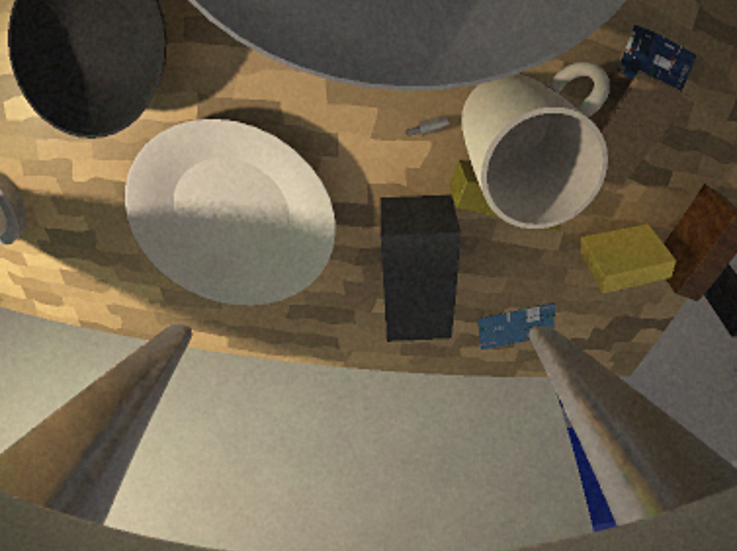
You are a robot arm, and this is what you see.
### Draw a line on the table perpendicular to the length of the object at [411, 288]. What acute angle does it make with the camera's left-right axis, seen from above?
5°.

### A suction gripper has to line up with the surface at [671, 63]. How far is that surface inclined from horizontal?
0°.

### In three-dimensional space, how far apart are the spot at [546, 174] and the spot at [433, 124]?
3.6 inches.

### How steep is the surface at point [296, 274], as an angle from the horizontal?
26°.

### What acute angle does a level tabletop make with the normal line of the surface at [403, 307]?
90°.

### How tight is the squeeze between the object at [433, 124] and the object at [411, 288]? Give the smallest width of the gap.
2.2 inches.

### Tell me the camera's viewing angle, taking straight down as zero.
41°.

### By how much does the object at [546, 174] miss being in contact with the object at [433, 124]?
0.4 inches.

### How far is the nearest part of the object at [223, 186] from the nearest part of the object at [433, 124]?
2.9 inches.

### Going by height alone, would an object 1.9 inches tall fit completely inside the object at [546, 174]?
Yep.

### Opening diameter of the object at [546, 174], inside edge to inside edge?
3.0 inches.

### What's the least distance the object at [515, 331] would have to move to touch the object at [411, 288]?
2.0 inches.

